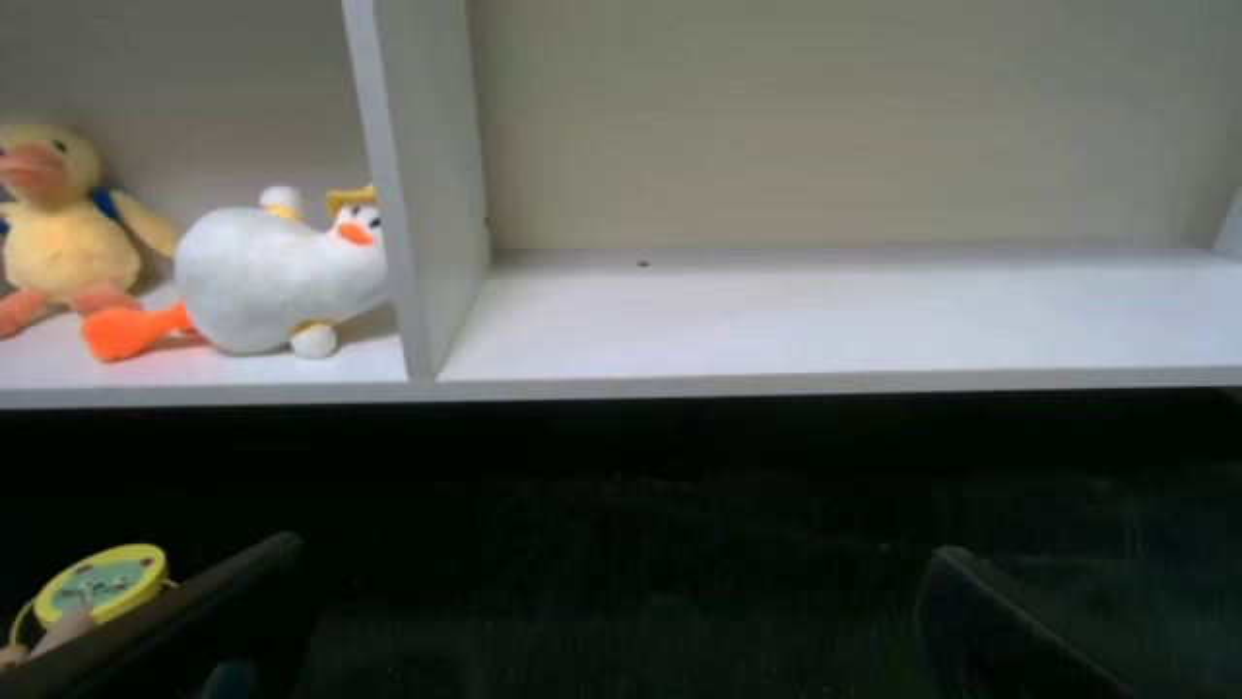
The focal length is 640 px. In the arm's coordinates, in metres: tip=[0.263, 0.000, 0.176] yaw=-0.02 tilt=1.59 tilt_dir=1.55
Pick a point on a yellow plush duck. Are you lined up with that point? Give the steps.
Yellow plush duck: pixel (70, 255)
Where the gripper would land if lowered vertically: below the picture
Gap right in the picture ~ -0.335 m
Gap up in the picture ~ 0.280 m
Picture right, in the arm's axes = (cos(yaw), sin(yaw)) = (cos(-0.02), sin(-0.02)) = (1.000, -0.020)
Picture up, in the arm's axes = (-sin(yaw), cos(yaw)) = (0.020, 1.000)
Move = gap right * picture right + gap up * picture up = -0.335 * (1.000, -0.020) + 0.280 * (0.020, 1.000) = (-0.329, 0.287) m
Goal = tip + move = (0.263, 0.000) + (-0.329, 0.287) = (-0.066, 0.287) m
Distance to move = sqrt((-0.329)**2 + 0.287**2) = 0.437 m
Lined up (within 0.02 m)? 0.437 >= 0.02, so no
